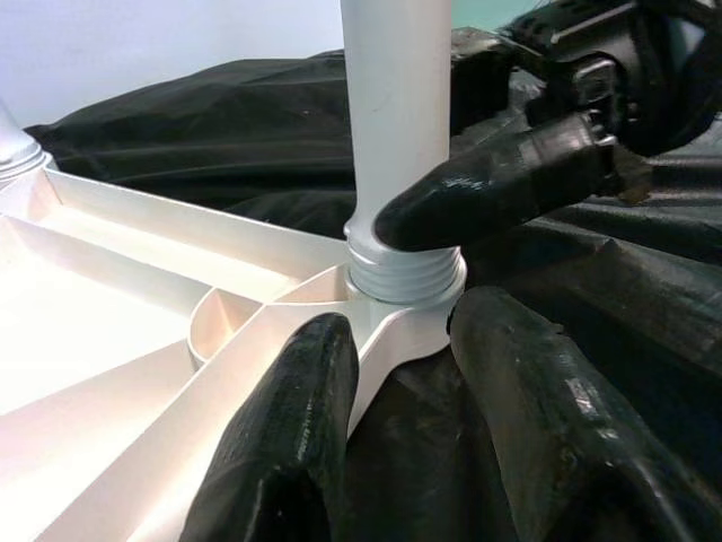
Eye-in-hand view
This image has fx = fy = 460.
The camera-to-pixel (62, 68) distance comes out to 43.2 cm.
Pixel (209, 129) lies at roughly 37.7 cm from the camera.
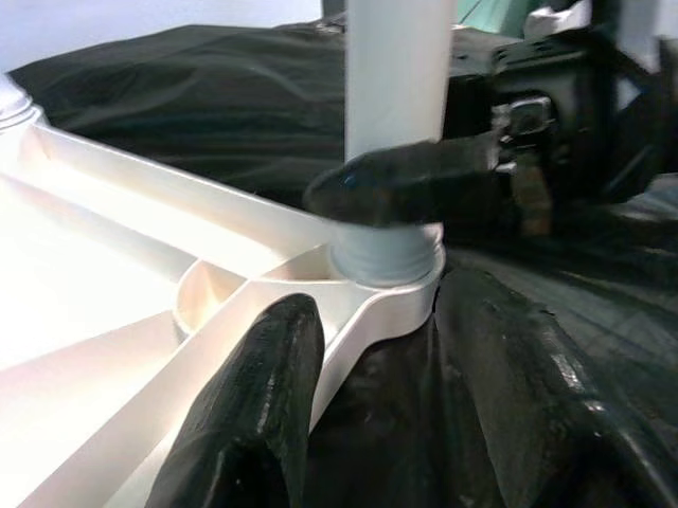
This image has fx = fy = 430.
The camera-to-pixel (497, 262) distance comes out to 21.9 cm.
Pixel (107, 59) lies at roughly 40.5 cm from the camera.
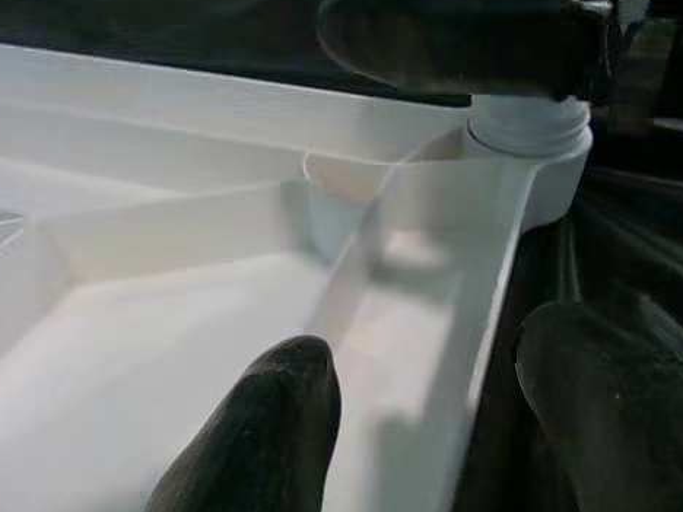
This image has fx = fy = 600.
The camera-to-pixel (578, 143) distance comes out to 19.5 cm.
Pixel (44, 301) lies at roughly 18.2 cm from the camera.
